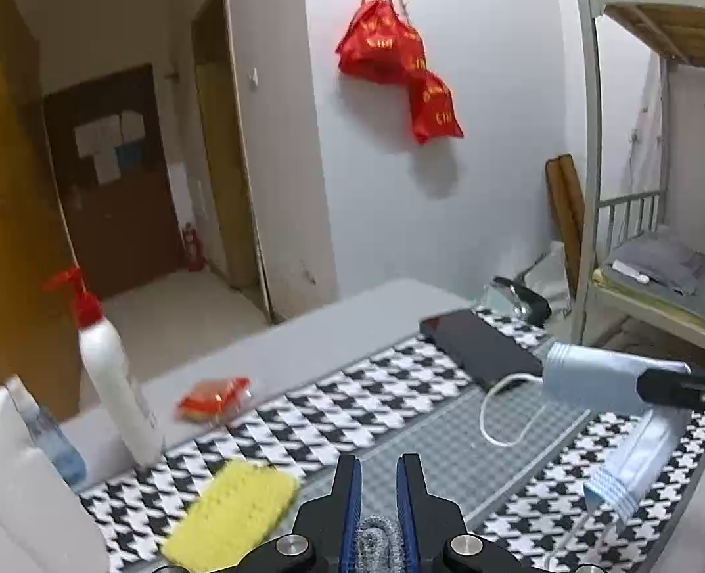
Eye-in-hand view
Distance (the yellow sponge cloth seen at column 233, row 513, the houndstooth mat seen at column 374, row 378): 8.5 inches
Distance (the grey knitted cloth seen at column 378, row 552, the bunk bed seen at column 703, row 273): 74.2 inches
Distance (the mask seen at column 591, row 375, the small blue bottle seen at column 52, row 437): 18.1 inches
